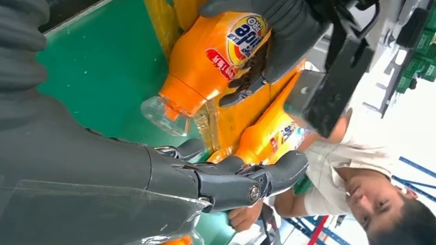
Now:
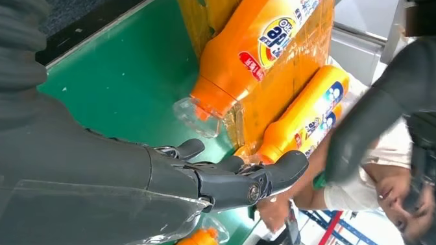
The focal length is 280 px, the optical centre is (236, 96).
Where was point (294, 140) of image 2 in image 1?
[270, 144]
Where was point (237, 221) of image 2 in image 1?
[215, 228]
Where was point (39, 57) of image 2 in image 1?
out of view
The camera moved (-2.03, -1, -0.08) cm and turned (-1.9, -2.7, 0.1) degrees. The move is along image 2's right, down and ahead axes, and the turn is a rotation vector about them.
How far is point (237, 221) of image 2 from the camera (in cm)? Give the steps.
Same point in image 1: (215, 228)
Lens distortion: small
With the camera's turn undone = (215, 228) rotated by (1.9, 2.7, -0.1) degrees = (229, 217)
Disparity in x = 229 − 237 = -8 px, too small to triangulate
Estimated depth ≈ 70.1 cm
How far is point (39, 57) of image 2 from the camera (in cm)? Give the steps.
Same point in image 1: out of view, so can't triangulate
Estimated depth ≈ 21.4 cm
